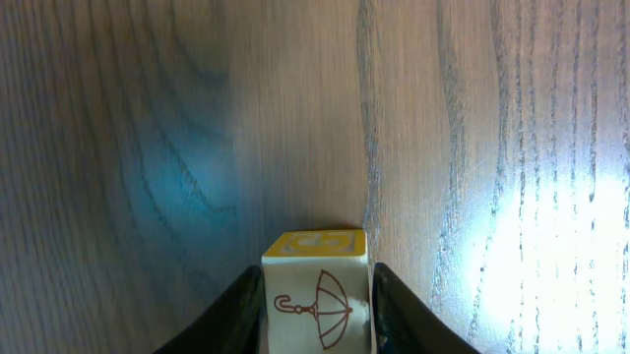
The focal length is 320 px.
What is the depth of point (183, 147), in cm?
12.3
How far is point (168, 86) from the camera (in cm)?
12.2
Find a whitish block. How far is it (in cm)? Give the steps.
Location: (316, 269)
Edge pixels: (266, 294), (368, 291)
Apparent span = √((368 − 266)² + (294 − 291)²) = 102 px
Real span ≈ 2.7 cm
Depth = focal length × real span / apparent span = 320 × 2.7 / 102 = 8.5 cm
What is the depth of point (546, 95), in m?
0.10
